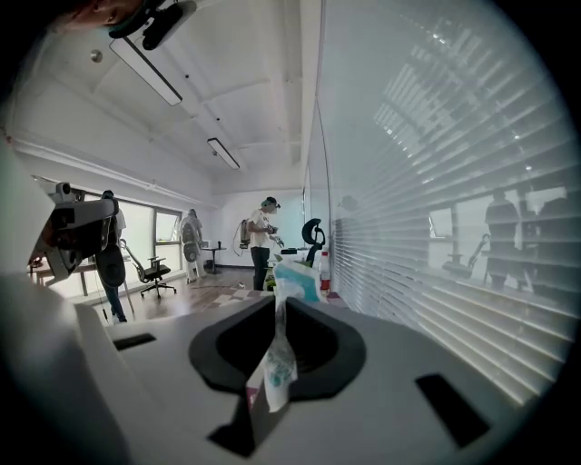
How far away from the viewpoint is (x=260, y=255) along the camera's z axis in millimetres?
1988

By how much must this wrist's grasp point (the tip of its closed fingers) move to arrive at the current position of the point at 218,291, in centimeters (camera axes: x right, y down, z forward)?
(-133.3, 118.2, 244.1)

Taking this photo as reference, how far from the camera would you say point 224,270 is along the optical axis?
168.08 inches

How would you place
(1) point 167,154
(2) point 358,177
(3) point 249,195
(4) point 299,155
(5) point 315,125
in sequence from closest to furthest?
(2) point 358,177, (5) point 315,125, (1) point 167,154, (4) point 299,155, (3) point 249,195

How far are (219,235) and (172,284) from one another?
7.435 ft

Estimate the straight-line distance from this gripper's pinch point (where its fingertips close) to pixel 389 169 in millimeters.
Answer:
414

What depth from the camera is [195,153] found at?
3085mm

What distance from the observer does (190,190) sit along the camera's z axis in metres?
3.480

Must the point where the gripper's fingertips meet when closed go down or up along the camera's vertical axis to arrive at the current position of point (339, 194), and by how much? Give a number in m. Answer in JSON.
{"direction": "up", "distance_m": 0.264}

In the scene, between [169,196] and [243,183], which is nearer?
[169,196]

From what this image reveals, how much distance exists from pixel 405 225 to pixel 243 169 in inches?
186.88

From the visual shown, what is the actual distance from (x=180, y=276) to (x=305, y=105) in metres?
4.793

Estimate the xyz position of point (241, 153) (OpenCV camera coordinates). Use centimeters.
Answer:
(-120.4, -228.5, 359.3)

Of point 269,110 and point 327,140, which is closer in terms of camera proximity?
point 327,140

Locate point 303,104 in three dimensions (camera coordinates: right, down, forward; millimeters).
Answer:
(366, -2272, 1931)

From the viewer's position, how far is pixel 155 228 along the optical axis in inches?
103.13

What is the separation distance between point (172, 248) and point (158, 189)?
1.857 meters

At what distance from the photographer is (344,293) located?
0.683 metres

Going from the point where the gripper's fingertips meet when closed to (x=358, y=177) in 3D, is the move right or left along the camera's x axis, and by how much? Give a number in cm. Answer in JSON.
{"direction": "right", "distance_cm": 31.2}

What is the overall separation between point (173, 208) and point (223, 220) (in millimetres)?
1673

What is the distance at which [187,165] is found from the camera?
324.6cm

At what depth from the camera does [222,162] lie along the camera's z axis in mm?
3778

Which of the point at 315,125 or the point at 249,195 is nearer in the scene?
the point at 315,125

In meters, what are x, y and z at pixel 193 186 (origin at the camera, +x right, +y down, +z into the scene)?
(-2.707, -1.356, 3.619)

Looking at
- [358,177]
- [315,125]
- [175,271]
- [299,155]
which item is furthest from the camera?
[299,155]

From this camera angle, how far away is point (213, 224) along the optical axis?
450.9 centimetres

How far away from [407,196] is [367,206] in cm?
20.4
